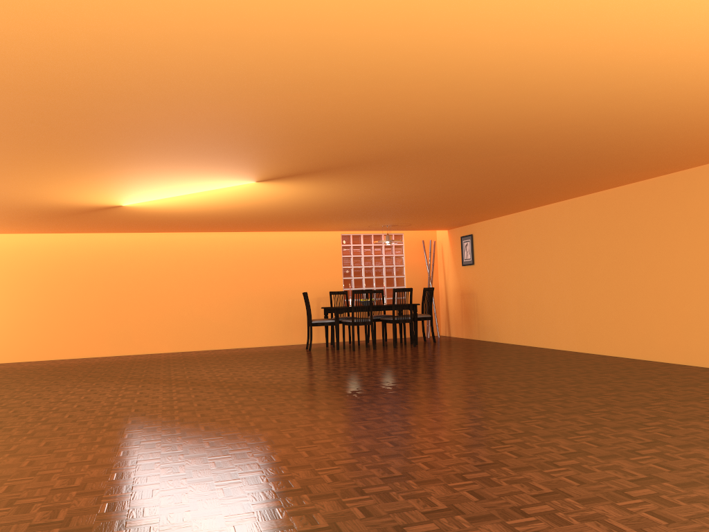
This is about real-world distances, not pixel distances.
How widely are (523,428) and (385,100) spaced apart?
1850 millimetres

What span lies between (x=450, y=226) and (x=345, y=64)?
22.5 feet

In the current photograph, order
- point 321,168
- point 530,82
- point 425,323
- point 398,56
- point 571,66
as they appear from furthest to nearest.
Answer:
point 425,323 > point 321,168 > point 530,82 > point 571,66 > point 398,56

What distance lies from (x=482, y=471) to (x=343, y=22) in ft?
5.98

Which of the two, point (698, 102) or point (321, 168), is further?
point (321, 168)

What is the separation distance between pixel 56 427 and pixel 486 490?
2770 mm

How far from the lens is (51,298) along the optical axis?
28.0 feet

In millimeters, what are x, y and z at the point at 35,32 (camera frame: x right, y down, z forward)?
(-1136, -830, 2188)

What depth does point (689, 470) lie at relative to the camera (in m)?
2.40

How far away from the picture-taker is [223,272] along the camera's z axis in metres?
9.25

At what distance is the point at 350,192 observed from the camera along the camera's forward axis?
5.90 m

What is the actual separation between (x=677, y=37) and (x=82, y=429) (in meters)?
3.69

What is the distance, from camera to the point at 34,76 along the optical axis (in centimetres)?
260

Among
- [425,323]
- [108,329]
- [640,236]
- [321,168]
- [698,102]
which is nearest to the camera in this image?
[698,102]

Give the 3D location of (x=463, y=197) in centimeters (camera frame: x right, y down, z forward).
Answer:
(115, -72, 649)

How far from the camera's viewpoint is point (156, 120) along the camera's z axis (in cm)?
331

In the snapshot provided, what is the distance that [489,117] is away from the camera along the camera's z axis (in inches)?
138

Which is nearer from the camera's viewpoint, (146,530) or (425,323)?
(146,530)

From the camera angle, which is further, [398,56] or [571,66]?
[571,66]

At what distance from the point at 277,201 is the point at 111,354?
410 cm

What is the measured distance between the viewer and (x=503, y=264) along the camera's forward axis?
8.32 meters

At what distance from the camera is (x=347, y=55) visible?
8.24ft

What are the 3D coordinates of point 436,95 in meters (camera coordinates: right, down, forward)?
(0.41, -0.85, 3.07)
